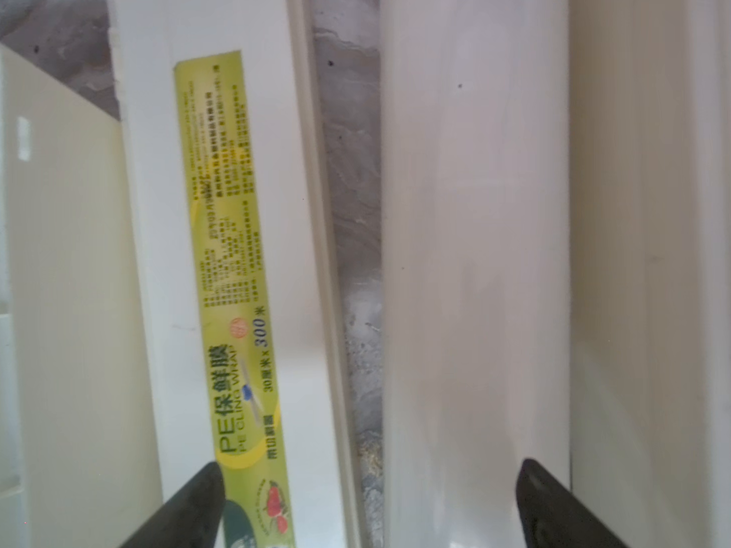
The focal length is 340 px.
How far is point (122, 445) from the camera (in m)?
0.138
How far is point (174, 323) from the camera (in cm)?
13.7
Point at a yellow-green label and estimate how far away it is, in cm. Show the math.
Location: (210, 87)
Edge pixels: (202, 329), (272, 322)
Size in pixels = sqrt((272 - 202)^2 + (329 - 322)^2) = 70 px
Real size: about 2.9 cm
Distance from the camera = focal length * real size / size in pixels = 340 * 2.9 / 70 = 14.1 cm
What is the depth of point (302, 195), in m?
0.134
